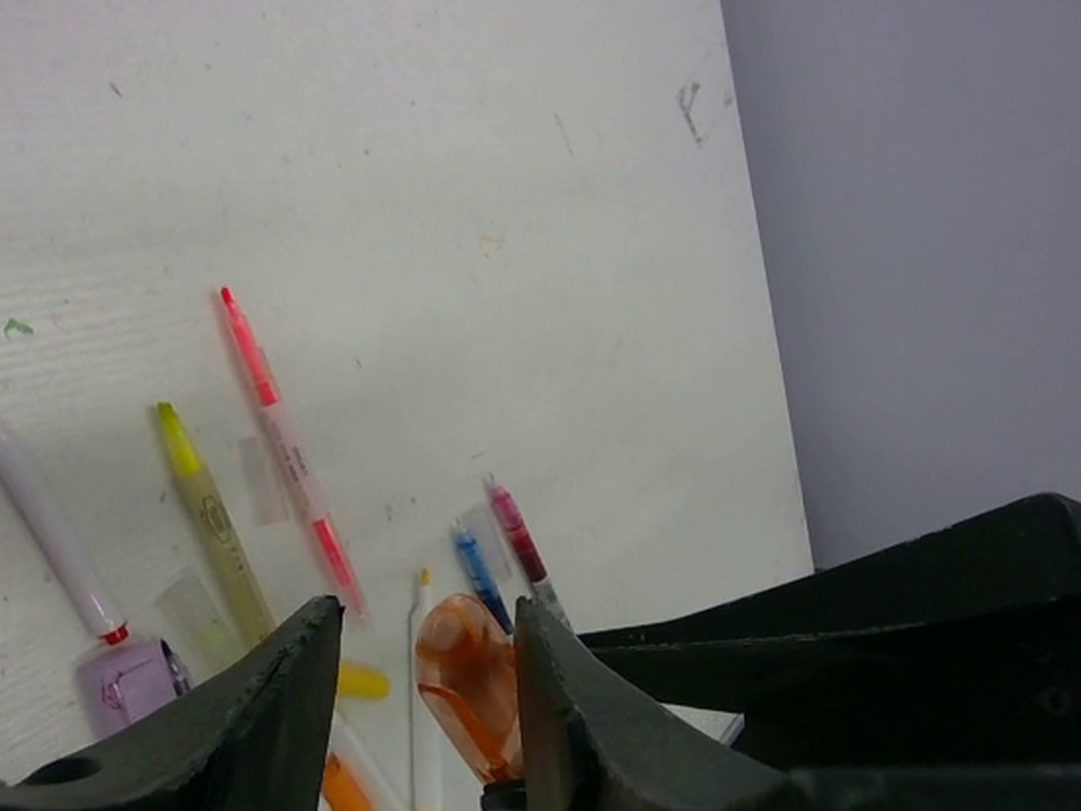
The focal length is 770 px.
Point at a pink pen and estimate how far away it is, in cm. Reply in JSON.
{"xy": [277, 422], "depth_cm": 28.6}
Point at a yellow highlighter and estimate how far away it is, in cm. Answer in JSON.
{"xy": [194, 478], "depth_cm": 26.2}
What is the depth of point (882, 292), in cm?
64.4
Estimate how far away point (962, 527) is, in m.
0.151
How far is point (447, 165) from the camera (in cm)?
36.7
